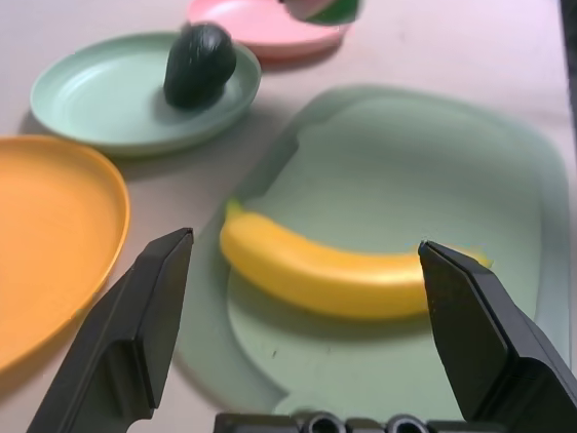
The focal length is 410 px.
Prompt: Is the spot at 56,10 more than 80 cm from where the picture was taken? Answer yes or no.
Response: no

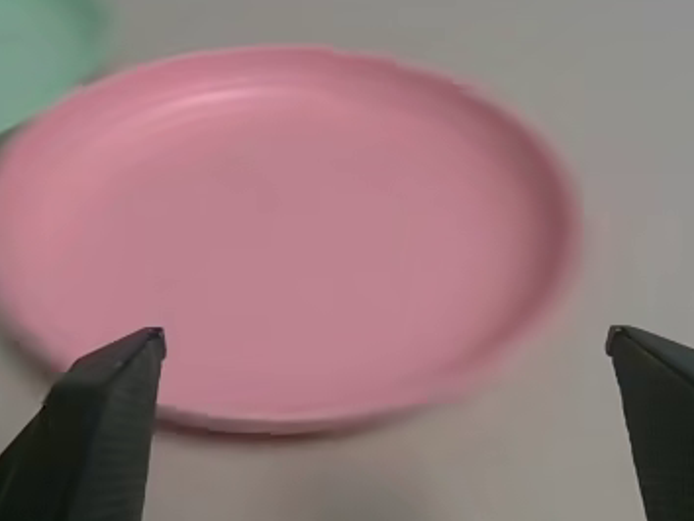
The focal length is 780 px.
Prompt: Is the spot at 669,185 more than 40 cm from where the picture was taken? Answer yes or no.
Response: no

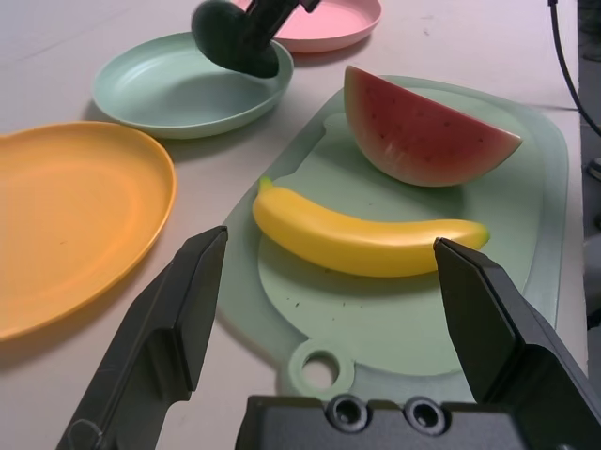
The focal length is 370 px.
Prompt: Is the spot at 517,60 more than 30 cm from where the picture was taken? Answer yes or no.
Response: yes

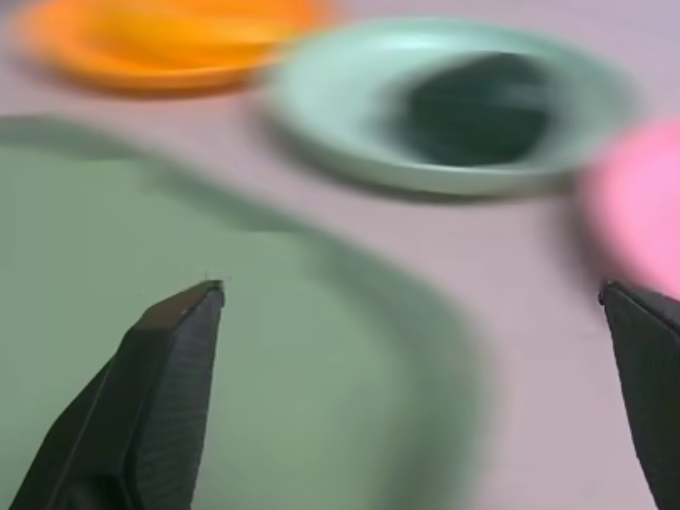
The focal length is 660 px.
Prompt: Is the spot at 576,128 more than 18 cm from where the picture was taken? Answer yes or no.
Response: yes

